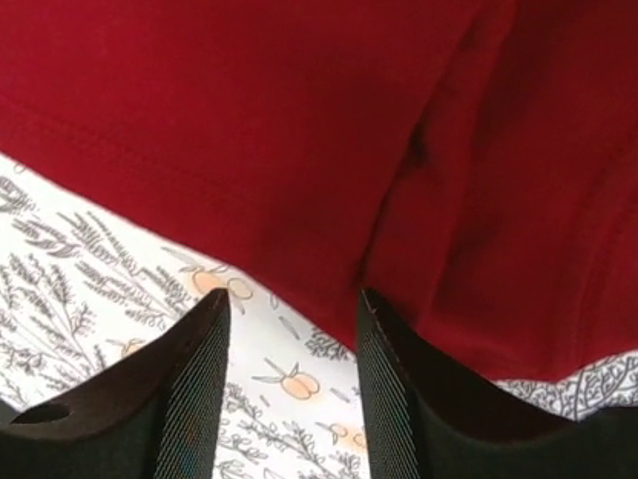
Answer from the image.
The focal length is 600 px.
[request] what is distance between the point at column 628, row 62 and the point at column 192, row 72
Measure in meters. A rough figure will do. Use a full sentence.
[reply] Measured in 3D, the distance from the point at column 628, row 62 to the point at column 192, row 72 is 0.09 m.
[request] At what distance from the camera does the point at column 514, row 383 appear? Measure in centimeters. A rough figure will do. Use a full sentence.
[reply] The point at column 514, row 383 is at a depth of 17 cm.
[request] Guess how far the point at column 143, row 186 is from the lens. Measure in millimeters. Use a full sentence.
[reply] Seen from the camera, the point at column 143, row 186 lies at a depth of 159 mm.
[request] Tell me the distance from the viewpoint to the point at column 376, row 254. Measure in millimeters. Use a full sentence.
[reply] The depth of the point at column 376, row 254 is 147 mm.
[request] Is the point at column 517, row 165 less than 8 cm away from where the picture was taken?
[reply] No.
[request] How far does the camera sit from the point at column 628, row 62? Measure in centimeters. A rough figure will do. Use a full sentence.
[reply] The point at column 628, row 62 is at a depth of 11 cm.
